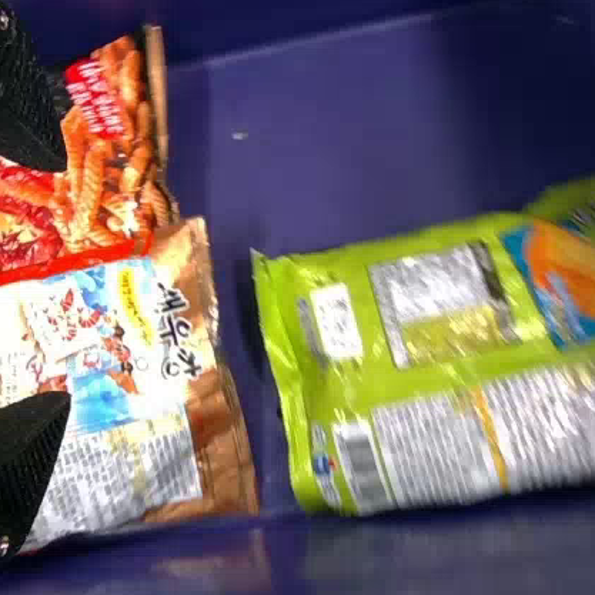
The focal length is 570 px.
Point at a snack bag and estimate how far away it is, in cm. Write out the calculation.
Location: (491, 354)
Endpoints: (468, 222), (520, 491)
Span in pixels = √((520 - 468)² + (491 - 222)²) = 274 px
True span ≈ 14.0 cm
Distance = focal length × true span / span in pixels = 570 × 14.0 / 274 = 29.1 cm
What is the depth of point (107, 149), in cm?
32.3
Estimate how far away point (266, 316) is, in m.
0.318
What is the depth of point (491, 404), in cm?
27.7
